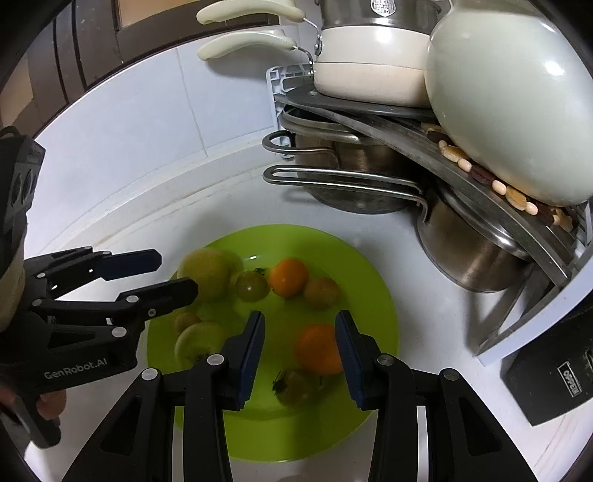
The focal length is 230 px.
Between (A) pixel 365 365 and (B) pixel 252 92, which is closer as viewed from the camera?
(A) pixel 365 365

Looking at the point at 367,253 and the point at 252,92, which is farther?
the point at 252,92

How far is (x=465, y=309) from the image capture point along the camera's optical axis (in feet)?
0.583

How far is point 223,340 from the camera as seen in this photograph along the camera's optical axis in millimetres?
142

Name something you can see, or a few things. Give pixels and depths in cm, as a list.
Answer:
- dark-stemmed greenish fruit (296, 388): 13.2 cm

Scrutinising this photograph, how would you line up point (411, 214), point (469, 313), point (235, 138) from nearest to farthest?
point (469, 313), point (411, 214), point (235, 138)

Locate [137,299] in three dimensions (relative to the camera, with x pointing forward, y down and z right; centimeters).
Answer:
(9.3, 2.2, -8.2)

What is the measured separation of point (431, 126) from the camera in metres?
0.140

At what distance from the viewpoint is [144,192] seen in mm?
300

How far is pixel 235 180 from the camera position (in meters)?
0.356

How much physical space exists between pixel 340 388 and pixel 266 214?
221mm

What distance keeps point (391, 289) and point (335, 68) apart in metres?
0.227

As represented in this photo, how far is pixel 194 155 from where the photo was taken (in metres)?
0.319

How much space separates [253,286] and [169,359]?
103mm

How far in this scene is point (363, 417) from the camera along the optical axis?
4.76 inches

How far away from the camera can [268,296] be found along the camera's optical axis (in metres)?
0.207

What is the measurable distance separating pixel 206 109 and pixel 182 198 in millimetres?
154

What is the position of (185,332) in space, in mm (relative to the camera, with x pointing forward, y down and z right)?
(140, 55, -80)
